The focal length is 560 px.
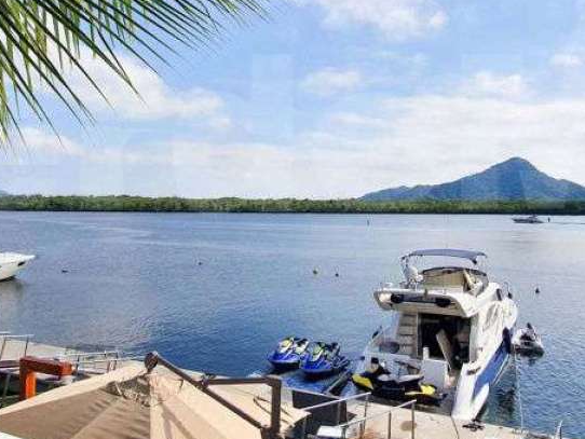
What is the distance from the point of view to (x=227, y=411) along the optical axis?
24.5 feet

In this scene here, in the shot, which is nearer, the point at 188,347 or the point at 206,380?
the point at 206,380

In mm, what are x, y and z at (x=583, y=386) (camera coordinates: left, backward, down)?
(-13481, -25730, 7756)

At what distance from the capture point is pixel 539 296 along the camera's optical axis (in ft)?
163

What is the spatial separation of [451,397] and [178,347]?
1764 centimetres

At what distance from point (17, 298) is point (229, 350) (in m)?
22.7

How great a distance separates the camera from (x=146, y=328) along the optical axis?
36.1 metres

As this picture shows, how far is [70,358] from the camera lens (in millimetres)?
18812

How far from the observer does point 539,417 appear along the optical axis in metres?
22.1

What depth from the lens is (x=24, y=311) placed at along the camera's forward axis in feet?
133

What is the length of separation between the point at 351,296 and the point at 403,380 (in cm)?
3175

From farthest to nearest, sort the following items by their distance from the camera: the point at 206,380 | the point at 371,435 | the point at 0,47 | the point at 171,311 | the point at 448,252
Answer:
the point at 171,311 > the point at 448,252 > the point at 371,435 > the point at 206,380 > the point at 0,47

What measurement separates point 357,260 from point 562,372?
51516 millimetres

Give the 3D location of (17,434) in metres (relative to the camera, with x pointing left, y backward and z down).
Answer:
(3.25, -6.84, 2.55)

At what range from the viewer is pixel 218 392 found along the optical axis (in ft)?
27.4

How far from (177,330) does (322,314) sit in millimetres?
11248

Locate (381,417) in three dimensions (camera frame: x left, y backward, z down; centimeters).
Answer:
(-236, -1489, 525)

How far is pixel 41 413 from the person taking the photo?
7.04 metres

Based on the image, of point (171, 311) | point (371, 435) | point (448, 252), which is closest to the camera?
point (371, 435)

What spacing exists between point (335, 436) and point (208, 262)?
63032 mm

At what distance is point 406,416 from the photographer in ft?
49.9

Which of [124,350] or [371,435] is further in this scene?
[124,350]

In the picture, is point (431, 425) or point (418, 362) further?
point (418, 362)
